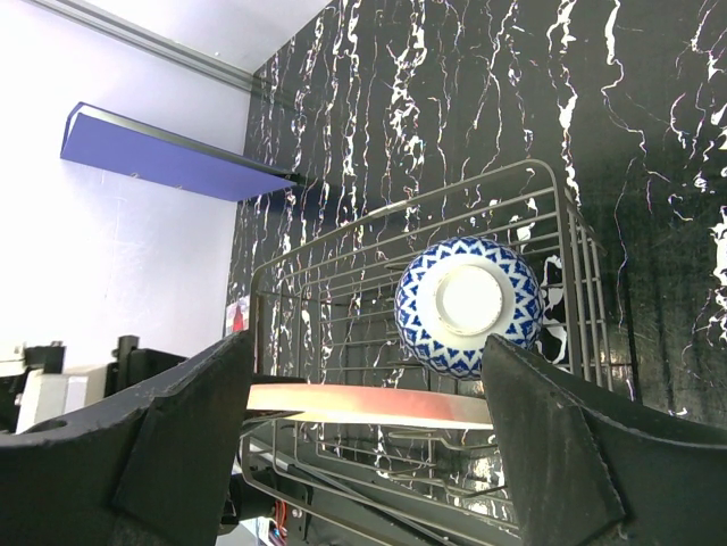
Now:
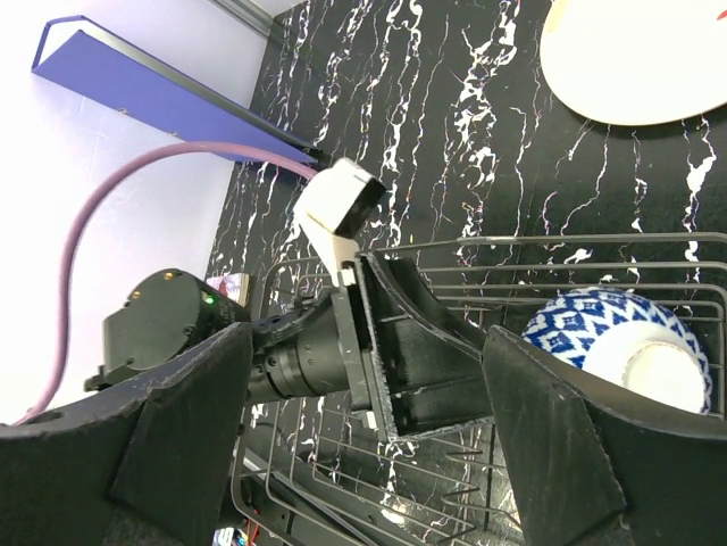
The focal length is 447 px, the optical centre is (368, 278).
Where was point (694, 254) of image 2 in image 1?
[573, 179]
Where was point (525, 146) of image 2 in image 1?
[442, 126]
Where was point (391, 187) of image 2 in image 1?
[351, 189]
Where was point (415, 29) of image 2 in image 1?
[353, 54]
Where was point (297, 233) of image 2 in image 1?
[288, 249]
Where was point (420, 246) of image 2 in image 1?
[378, 232]
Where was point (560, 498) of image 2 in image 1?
on the gripper
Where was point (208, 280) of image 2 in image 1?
[227, 308]
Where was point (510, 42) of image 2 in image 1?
[421, 45]
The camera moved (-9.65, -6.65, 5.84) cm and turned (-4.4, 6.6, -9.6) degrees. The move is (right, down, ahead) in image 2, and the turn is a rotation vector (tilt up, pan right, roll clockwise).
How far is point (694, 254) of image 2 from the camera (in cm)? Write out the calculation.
Match in image 1: (573, 179)
Lens distortion: small
Without the rotation = (573, 179) rotated by (4.4, -6.6, 9.6) degrees = (532, 179)
Disparity in x = 532 − 694 = -162 px
Pixels from centre = 532 − 368 = 164 px
Depth = (focal length × move right − pixels from centre × move ahead) / disparity = (447 × (-9.65) − 164 × 5.84) / (-162) = (-4313.55 − 957.76) / (-162) = -5271.31 / (-162) = 32.5 cm
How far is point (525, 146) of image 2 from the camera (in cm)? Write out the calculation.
Match in image 1: (442, 126)
Lens distortion: small
Without the rotation = (442, 126) rotated by (4.4, -6.6, 9.6) degrees = (419, 100)
Disparity in x = 419 − 525 = -106 px
Pixels from centre = 419 − 368 = 51 px
Depth = (focal length × move right − pixels from centre × move ahead) / disparity = (447 × (-9.65) − 51 × 5.84) / (-106) = (-4313.55 − 297.84) / (-106) = -4611.39 / (-106) = 43.5 cm
